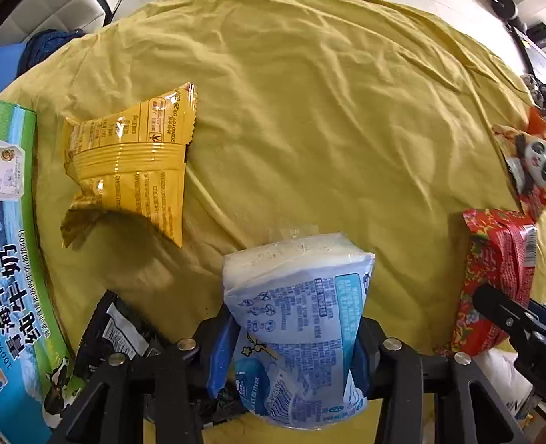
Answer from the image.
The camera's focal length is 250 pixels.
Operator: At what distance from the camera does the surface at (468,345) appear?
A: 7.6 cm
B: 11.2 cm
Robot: B
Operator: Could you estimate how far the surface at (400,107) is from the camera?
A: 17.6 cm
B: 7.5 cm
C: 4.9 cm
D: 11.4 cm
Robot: D
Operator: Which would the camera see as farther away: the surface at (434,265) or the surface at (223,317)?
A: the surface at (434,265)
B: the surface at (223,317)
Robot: A
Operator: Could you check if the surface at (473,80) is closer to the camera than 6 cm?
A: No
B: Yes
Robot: A
